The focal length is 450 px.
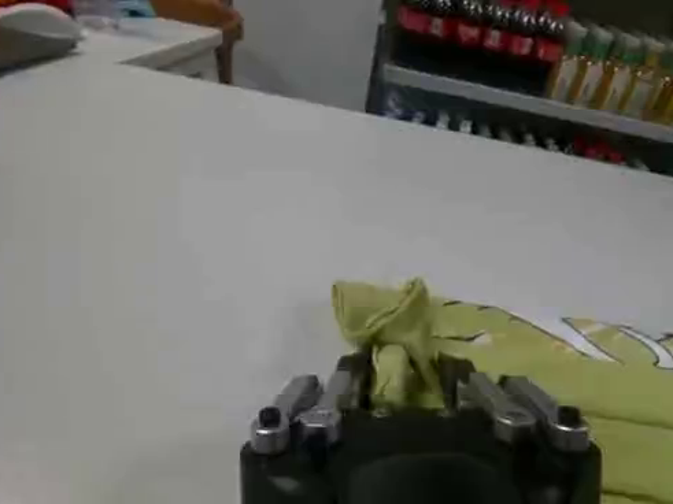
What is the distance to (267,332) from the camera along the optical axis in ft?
0.803

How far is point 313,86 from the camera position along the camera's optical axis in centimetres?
188.1

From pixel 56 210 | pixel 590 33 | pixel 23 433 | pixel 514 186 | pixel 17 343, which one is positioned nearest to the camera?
pixel 23 433

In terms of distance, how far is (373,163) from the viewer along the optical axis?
0.465m

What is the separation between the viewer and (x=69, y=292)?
9.92 inches

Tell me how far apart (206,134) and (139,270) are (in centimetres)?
23.1

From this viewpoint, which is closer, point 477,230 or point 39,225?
point 39,225

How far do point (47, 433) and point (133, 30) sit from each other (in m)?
0.823

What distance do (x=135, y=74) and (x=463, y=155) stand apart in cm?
42.8

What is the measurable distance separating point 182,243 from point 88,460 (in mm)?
153

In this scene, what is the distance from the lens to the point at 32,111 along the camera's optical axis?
1.481 ft

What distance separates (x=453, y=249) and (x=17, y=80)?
49.9cm

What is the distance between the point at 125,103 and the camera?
507 mm

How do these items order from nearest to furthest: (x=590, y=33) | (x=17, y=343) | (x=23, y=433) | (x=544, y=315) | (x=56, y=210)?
(x=23, y=433) → (x=17, y=343) → (x=544, y=315) → (x=56, y=210) → (x=590, y=33)

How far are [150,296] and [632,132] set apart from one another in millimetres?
1394

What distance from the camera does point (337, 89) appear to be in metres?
1.864

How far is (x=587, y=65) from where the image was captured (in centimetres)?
117.1

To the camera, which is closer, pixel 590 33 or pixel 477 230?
pixel 477 230

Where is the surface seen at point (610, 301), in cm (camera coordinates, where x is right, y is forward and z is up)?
(20.0, 31.1, -3.6)

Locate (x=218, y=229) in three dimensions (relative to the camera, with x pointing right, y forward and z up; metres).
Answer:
(-0.081, 0.324, 0.016)

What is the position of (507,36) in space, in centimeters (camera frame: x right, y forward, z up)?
(45.7, 117.0, 57.6)

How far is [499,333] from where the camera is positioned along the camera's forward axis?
0.842 feet

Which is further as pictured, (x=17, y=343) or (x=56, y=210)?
(x=56, y=210)
